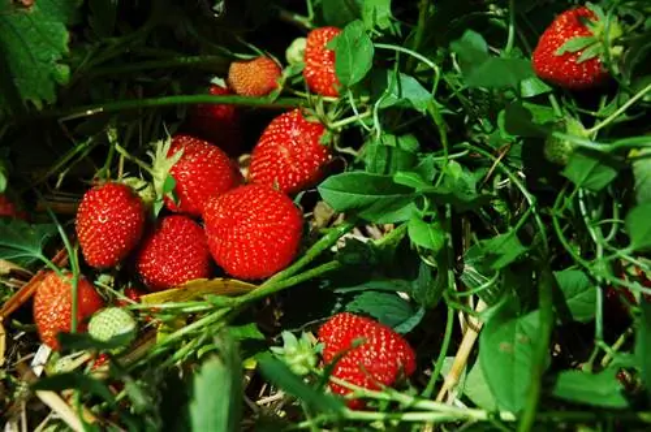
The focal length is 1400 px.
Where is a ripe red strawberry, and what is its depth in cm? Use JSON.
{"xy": [366, 355], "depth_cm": 46.6}
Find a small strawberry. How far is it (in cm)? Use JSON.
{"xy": [253, 230], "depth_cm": 48.3}
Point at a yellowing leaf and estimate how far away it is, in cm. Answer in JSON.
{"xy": [199, 290], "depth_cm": 48.5}
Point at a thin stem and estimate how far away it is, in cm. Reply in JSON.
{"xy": [171, 103], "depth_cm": 50.2}
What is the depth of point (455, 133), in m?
0.52
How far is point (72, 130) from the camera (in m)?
0.52
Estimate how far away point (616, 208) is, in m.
0.47
